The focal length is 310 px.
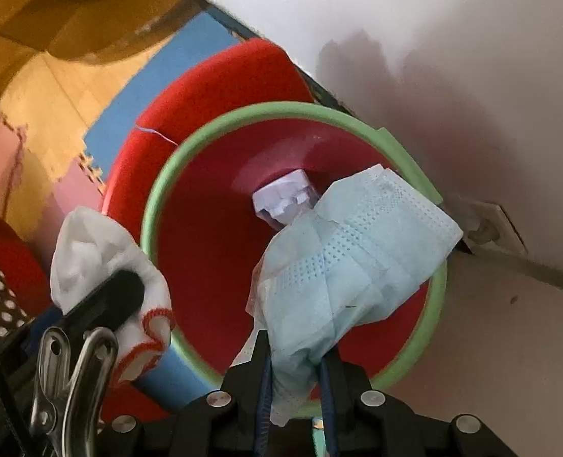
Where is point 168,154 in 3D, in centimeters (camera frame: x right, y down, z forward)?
(-10.2, -6.8, 26.5)

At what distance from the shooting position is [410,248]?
0.114m

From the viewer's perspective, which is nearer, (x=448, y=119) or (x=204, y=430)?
(x=204, y=430)

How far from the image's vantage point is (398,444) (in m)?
0.057

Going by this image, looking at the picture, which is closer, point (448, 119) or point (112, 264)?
point (112, 264)

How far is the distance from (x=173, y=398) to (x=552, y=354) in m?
0.944

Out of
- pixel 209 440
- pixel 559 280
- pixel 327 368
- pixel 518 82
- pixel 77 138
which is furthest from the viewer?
pixel 77 138

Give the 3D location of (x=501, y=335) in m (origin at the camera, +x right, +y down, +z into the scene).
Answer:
(0.253, 0.118, 0.278)

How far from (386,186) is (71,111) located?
1.091m

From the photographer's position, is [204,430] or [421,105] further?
[421,105]

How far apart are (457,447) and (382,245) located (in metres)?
0.077

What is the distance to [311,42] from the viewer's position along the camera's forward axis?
0.416 metres

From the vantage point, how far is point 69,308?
11.1 centimetres

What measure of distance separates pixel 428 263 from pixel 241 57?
0.219 m

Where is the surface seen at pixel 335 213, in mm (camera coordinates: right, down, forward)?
(22, -6, 125)

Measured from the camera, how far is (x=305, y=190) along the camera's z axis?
1.196 ft

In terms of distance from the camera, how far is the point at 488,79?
175 millimetres

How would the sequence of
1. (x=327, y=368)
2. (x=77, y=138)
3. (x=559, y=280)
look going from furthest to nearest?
(x=77, y=138) > (x=559, y=280) > (x=327, y=368)

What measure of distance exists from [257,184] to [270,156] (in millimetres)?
53

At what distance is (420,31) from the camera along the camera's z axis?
7.85 inches

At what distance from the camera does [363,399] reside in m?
0.076

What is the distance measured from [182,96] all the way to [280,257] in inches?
7.31

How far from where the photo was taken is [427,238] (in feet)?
0.381
